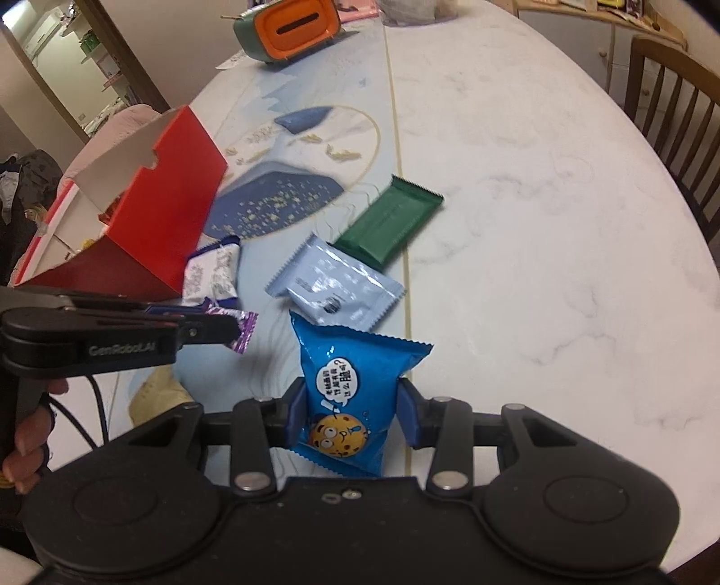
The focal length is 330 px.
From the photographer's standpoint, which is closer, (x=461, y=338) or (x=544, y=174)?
(x=461, y=338)

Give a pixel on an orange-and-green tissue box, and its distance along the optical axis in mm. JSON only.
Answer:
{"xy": [288, 27], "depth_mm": 479}

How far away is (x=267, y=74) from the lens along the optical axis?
550mm

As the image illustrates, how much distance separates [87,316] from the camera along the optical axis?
0.395ft

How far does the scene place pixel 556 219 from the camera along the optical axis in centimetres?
22.5

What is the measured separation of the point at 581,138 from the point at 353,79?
33.6 centimetres

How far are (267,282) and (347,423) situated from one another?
17.5cm

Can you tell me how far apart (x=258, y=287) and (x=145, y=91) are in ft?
9.599

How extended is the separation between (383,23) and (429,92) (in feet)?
1.456

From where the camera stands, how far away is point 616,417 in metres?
0.150

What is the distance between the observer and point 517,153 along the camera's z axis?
0.268 meters

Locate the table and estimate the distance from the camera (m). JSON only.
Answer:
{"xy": [540, 202], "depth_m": 0.236}

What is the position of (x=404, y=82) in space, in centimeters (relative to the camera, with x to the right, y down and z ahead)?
(7.1, -30.7, 38.3)

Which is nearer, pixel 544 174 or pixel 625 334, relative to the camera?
pixel 625 334

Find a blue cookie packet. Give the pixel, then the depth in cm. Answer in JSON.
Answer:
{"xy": [348, 396], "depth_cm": 12.8}

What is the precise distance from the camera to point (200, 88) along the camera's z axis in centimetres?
101.3

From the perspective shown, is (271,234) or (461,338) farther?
(271,234)

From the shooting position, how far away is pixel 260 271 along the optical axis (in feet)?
0.921

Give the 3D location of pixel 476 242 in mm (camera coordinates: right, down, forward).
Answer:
(92, -48, 236)

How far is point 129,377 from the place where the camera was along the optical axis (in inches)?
10.65
